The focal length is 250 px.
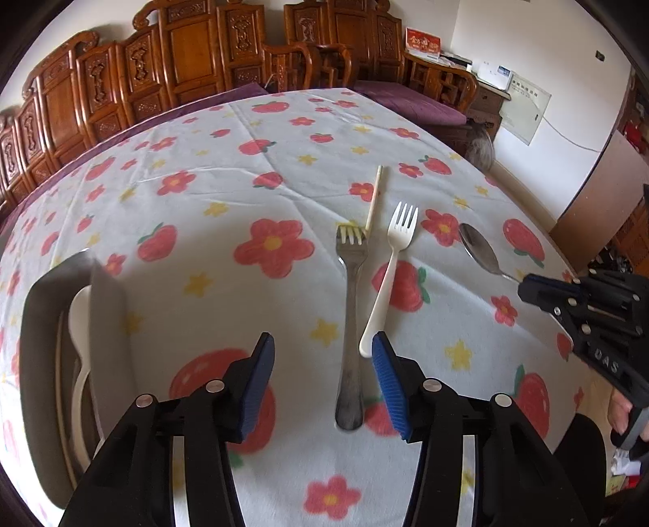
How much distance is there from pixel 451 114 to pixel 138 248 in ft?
3.760

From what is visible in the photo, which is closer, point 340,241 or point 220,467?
point 220,467

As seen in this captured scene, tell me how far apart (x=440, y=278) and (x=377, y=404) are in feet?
0.412

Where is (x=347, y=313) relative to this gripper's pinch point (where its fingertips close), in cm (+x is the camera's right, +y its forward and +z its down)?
(1.8, 5.5, -0.6)

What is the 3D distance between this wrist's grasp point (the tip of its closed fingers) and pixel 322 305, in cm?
6.0

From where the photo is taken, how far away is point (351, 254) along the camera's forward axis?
0.213 metres

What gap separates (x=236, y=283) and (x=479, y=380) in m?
0.214

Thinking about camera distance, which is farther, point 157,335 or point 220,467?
point 157,335

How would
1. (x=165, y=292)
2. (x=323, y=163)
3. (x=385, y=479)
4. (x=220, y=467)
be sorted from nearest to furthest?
(x=220, y=467), (x=385, y=479), (x=165, y=292), (x=323, y=163)

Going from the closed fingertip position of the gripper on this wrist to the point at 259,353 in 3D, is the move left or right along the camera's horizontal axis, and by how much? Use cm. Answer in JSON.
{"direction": "left", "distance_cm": 2.8}

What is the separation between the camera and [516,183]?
122.7cm

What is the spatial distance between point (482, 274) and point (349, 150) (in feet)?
0.793

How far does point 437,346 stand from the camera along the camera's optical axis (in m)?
0.174

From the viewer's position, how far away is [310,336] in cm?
17.5

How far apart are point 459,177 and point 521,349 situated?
0.853 feet

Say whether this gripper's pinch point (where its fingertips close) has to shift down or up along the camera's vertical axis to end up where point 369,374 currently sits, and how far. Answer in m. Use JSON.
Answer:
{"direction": "down", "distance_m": 0.034}

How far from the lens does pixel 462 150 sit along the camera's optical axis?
99.9cm

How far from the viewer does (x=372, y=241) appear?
22.8cm

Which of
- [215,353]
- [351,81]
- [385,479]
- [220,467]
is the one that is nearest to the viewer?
[220,467]

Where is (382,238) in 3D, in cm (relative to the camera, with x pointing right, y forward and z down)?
(5.6, 23.1, -3.6)

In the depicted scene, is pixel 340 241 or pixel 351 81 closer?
pixel 340 241

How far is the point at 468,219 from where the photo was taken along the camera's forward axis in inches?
10.28

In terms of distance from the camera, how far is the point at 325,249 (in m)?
0.219

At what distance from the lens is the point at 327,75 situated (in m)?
0.687

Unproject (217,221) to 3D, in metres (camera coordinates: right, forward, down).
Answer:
(-0.108, 0.231, -0.054)

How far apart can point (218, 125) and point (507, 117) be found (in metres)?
1.714

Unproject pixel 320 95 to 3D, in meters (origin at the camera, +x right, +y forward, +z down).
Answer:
(-0.008, 0.488, -0.437)
